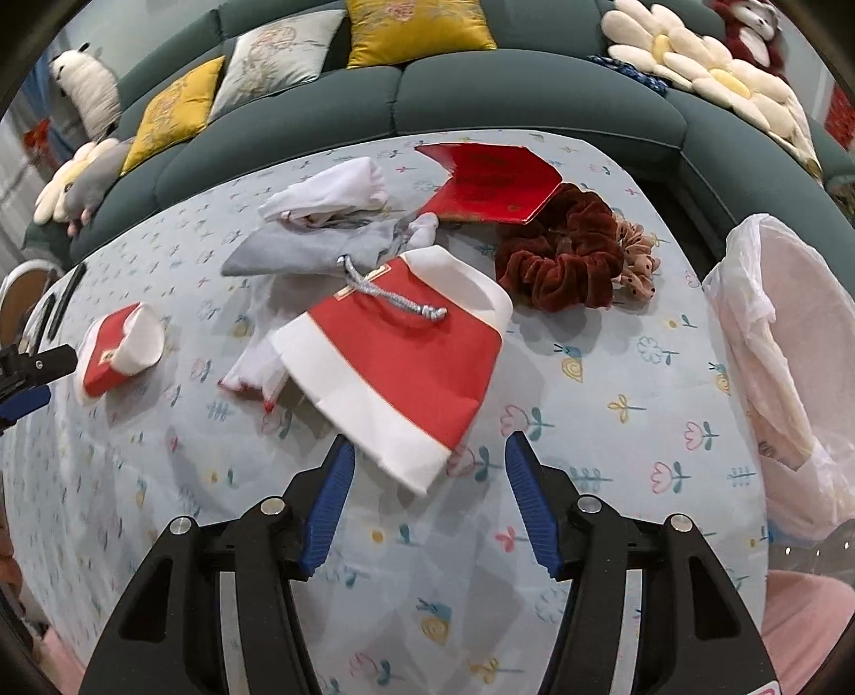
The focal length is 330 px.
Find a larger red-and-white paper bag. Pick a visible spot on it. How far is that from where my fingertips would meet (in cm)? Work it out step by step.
Where the fingertips would meet: at (432, 451), depth ≈ 12.9 cm
Larger red-and-white paper bag: at (396, 364), depth ≈ 12.7 cm
Ahead = object depth - fingertip depth = 12.7 - 12.9 = -0.2 cm
Right of the fingertips ≈ -1.4 cm
Down from the fingertips ≈ -3.5 cm
Total distance = sqrt(ahead^2 + right^2 + down^2) = sqrt((-0.2)^2 + (-1.4)^2 + (-3.5)^2) = 3.8 cm
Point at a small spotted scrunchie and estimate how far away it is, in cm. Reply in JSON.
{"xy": [636, 257], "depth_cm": 16.1}
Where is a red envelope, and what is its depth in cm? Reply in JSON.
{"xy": [492, 182], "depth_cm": 18.7}
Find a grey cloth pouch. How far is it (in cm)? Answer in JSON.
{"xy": [316, 246], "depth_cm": 16.3}
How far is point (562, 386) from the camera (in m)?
0.15
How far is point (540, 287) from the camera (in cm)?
15.3
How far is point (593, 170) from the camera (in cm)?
23.2
